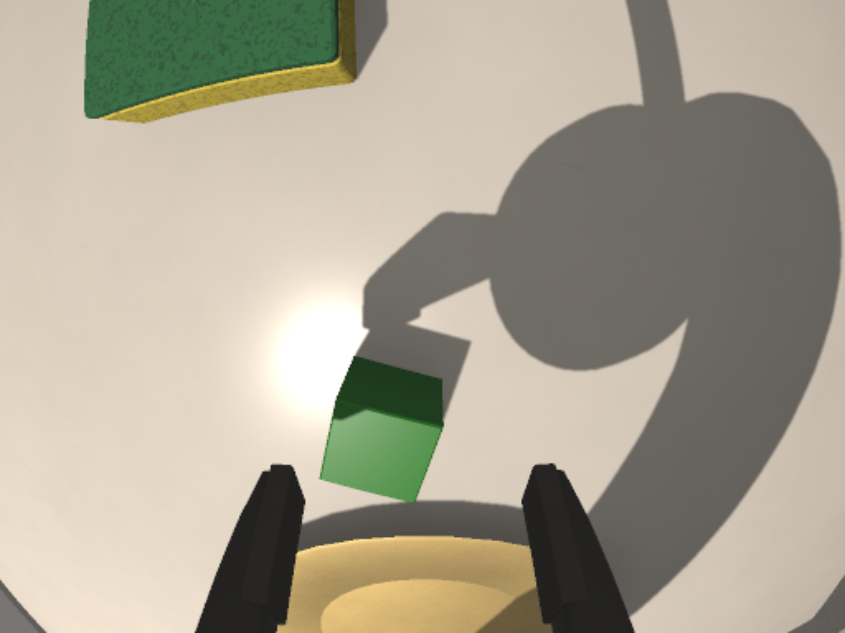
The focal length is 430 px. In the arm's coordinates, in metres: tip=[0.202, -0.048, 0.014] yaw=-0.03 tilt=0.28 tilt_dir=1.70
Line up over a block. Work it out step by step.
Block: pixel (383, 429)
Going straight down, the gripper lands at: (416, 431)
Offset right in the picture ≈ -0.010 m
Offset up in the picture ≈ 0.001 m
Picture right, in the arm's axes = (cos(yaw), sin(yaw)) = (cos(-0.03), sin(-0.03)) = (1.000, -0.030)
Picture up, in the arm's axes = (-sin(yaw), cos(yaw)) = (0.030, 1.000)
Move = offset right × picture right + offset up × picture up = -0.010 × (1.000, -0.030) + 0.001 × (0.030, 1.000) = (-0.010, 0.001) m
New position = tip + move = (0.202, -0.048) + (-0.010, 0.001) = (0.192, -0.047) m
Distance to move = √((-0.010)² + 0.001²) = 0.010 m
Lined up before the move (within 0.02 m)? 0.010 < 0.02, so yes
